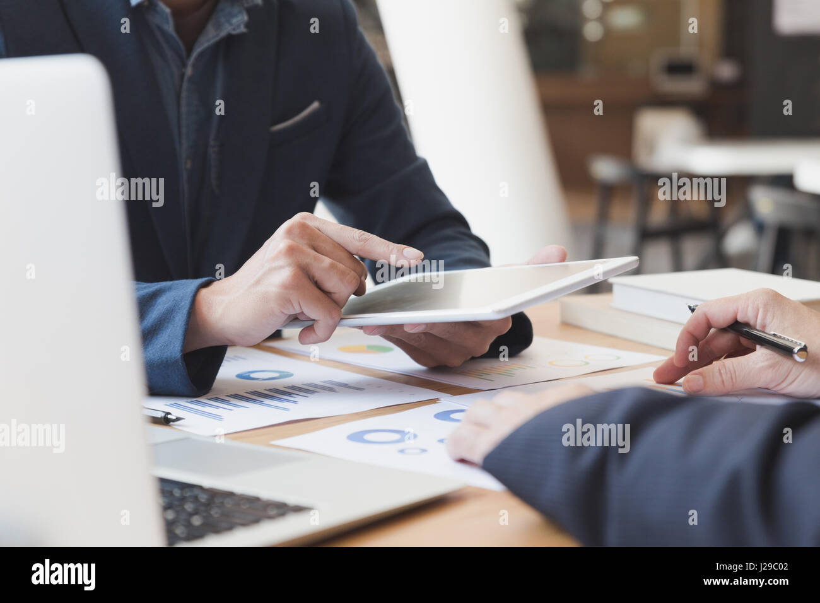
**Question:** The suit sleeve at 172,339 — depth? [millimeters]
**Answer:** Estimated at 894 millimeters.

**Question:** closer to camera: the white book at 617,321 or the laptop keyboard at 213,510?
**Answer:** The laptop keyboard is closer.

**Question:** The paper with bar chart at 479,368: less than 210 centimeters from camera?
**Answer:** yes

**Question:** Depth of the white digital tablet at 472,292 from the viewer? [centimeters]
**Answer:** That's 89.0 centimeters.

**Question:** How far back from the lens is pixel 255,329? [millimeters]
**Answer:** That's 898 millimeters.

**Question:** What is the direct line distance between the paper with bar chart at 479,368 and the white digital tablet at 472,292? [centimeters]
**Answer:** About 11.3 centimeters.

